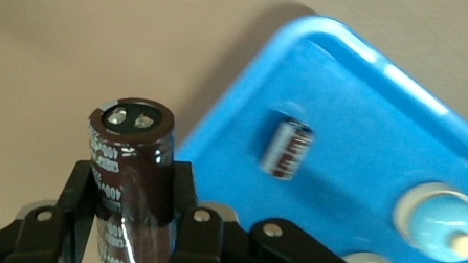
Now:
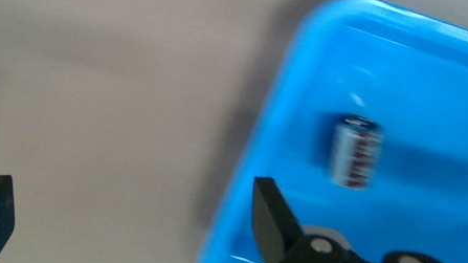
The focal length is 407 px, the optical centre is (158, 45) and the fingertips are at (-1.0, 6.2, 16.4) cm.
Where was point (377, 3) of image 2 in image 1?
[345, 31]
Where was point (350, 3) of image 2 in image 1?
[323, 24]
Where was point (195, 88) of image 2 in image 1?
[174, 56]
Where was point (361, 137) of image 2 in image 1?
[297, 137]
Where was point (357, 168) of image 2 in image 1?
[286, 161]
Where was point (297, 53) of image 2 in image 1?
[268, 53]
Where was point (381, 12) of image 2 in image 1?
[346, 39]
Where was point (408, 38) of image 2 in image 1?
[360, 67]
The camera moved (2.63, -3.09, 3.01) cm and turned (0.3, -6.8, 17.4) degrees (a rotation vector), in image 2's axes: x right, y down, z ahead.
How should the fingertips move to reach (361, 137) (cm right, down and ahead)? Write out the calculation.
In image 1: (297, 137)
Lens distortion: small
Corrected for the turn = (297, 137) rotated by (-0.3, 6.8, -17.4) degrees = (376, 88)
Disparity in y = 88 − 137 = -49 px
Pixels from centre = 88 − 45 = 43 px
Depth = (focal length × move down − pixels from centre × move ahead) ÷ disparity = (407 × (-3.09) − 43 × 3.01) ÷ (-49) = (-1257.63 − 129.43) ÷ (-49) = -1387.06 ÷ (-49) = 28.3 cm
Right of the camera ≈ 14.2 cm
Down from the camera ≈ 6.5 cm
Offset = (right, down, depth) − fingertips = (14.2, 6.5, 28.3) − (-1.0, 6.2, 16.4) = (15.2, 0.3, 11.9) cm
Between the fingers? no
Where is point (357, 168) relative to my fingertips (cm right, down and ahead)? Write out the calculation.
In image 1: (286, 161)
Lens distortion: small
Corrected for the turn = (286, 161) rotated by (-0.3, 6.8, -17.4) degrees = (372, 116)
Disparity in y = 116 − 168 = -52 px
Pixels from centre = 116 − 45 = 71 px
Depth = (focal length × move down − pixels from centre × move ahead) ÷ disparity = (407 × (-3.09) − 71 × 3.01) ÷ (-52) = (-1257.63 − 213.71) ÷ (-52) = -1471.34 ÷ (-52) = 28.3 cm
Right of the camera ≈ 14.0 cm
Down from the camera ≈ 8.6 cm
Offset = (right, down, depth) − fingertips = (14.0, 8.6, 28.3) − (-1.0, 6.2, 16.4) = (15.0, 2.4, 11.9) cm
Between the fingers? no
